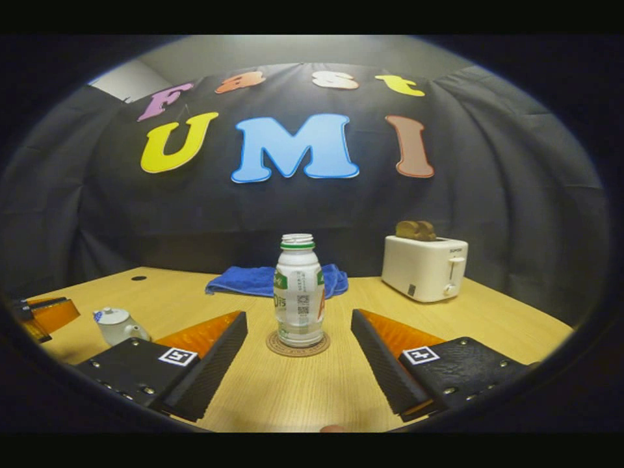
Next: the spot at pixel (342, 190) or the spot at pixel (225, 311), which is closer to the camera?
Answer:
The spot at pixel (225, 311).
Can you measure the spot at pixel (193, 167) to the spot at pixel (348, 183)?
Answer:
484 mm.
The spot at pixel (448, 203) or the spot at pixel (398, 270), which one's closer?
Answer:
The spot at pixel (398, 270).
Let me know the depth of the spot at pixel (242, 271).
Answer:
531 mm.
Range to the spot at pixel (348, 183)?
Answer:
569 mm.
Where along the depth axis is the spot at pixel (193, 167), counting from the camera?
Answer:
553 mm.
